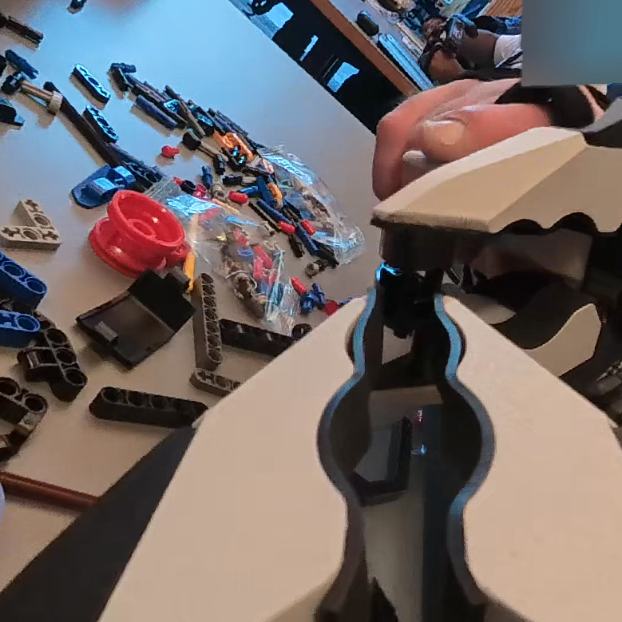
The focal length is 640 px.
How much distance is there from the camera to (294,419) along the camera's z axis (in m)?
0.096

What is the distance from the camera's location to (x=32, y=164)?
11.42 inches

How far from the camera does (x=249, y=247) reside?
34.0 cm

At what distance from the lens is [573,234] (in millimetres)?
216

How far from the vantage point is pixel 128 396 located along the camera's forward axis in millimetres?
219
